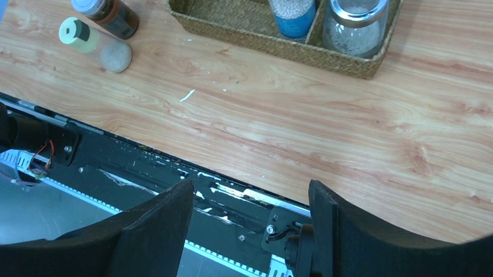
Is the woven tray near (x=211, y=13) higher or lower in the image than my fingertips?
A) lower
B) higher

B) higher

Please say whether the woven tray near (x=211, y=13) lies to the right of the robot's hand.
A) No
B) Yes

A) No

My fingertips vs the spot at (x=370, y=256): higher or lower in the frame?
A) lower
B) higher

B) higher

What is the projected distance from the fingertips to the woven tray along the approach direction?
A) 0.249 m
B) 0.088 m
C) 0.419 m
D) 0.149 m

C) 0.419 m

